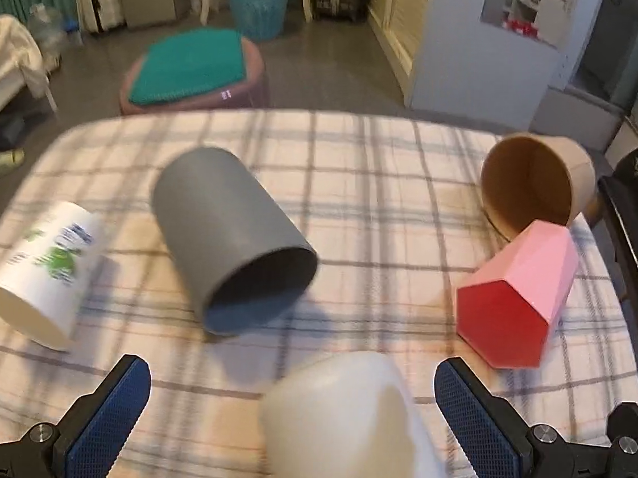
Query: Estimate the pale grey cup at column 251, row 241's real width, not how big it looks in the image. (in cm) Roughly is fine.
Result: Approximately 6 cm.
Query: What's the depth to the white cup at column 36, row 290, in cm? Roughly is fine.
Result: Approximately 15 cm.
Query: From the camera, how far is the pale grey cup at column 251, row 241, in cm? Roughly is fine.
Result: Approximately 16 cm.
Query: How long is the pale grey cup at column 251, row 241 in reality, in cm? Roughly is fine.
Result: Approximately 11 cm.
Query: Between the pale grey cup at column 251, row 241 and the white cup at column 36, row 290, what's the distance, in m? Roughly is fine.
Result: Approximately 0.12 m.
